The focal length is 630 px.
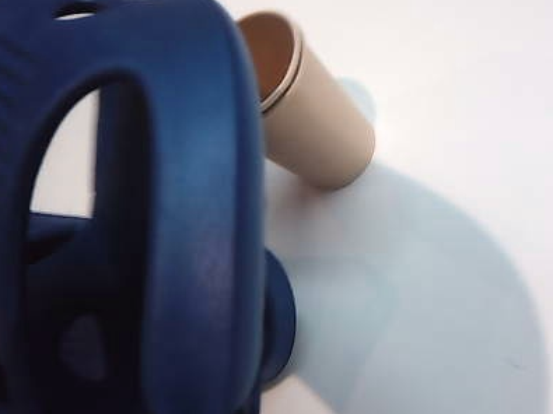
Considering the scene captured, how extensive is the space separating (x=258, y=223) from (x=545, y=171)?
0.264 m

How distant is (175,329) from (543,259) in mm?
256

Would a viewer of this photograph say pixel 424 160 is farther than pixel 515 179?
Yes

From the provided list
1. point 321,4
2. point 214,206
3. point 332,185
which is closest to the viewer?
point 214,206

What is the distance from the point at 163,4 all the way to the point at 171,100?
0.063 feet

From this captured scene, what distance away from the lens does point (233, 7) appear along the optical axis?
0.545 m

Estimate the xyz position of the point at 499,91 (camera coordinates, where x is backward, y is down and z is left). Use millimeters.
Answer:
(-346, -63, -121)

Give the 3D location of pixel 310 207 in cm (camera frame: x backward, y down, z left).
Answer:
(-39.7, 0.0, -2.1)

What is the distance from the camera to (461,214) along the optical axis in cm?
33.1

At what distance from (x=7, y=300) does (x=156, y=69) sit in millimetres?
49

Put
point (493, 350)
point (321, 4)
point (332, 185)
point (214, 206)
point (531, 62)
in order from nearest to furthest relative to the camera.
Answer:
point (214, 206)
point (493, 350)
point (531, 62)
point (332, 185)
point (321, 4)

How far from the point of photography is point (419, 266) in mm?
334

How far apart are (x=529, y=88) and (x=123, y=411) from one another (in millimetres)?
281

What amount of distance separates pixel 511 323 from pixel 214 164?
24.6 cm

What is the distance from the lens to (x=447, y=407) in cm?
29.7

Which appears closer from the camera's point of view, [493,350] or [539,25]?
[493,350]

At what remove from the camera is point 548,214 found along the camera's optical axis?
0.997 ft

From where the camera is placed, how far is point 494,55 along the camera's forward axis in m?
0.357

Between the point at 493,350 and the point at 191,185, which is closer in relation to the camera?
the point at 191,185

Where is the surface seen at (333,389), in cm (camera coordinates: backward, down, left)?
(-33.6, 9.4, -3.0)

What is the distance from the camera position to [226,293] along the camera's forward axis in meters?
0.080

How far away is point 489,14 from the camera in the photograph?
372 mm

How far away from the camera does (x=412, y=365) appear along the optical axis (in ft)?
1.035
